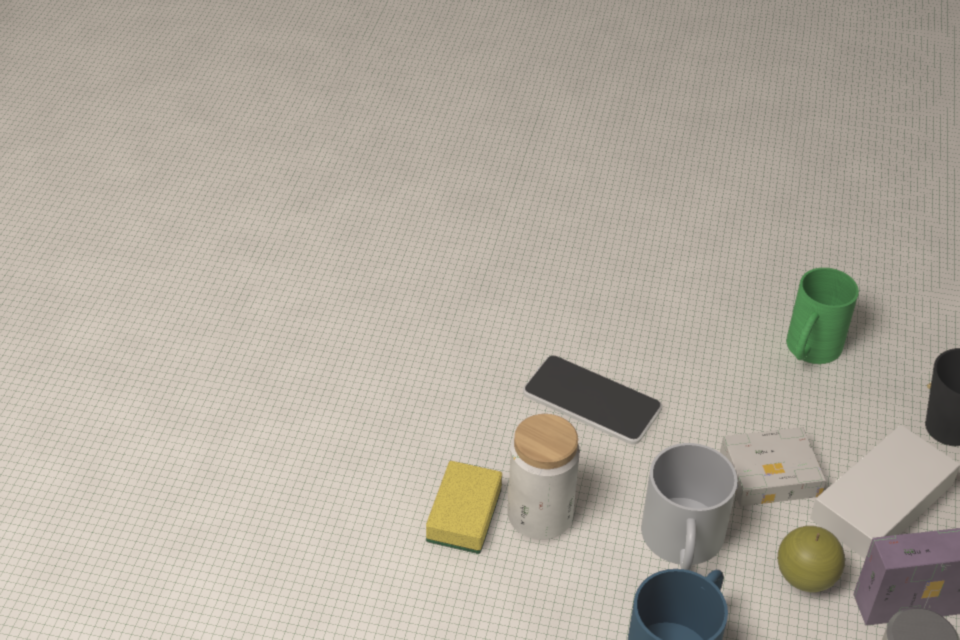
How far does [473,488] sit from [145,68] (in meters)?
0.93

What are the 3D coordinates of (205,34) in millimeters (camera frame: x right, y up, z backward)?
(-410, 427, -2199)

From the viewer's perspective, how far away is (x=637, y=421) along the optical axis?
65.32 inches

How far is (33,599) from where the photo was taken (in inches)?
58.36

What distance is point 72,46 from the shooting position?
7.118 feet

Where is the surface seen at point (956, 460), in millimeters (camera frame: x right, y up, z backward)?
(531, -157, -1639)

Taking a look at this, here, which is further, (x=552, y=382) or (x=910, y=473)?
(x=552, y=382)

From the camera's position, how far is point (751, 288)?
1831mm

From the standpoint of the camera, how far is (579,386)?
1.70 metres

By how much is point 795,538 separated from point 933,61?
39.18 inches

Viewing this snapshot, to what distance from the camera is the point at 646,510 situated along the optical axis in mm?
1525

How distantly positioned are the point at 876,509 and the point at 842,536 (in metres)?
0.04

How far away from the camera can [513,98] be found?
6.897ft

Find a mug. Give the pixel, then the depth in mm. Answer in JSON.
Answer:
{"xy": [822, 315], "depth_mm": 1686}

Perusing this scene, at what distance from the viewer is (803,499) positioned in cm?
159.5

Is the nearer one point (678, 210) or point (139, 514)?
point (139, 514)

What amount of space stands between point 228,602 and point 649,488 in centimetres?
44.2

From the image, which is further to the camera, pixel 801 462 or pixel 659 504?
pixel 801 462
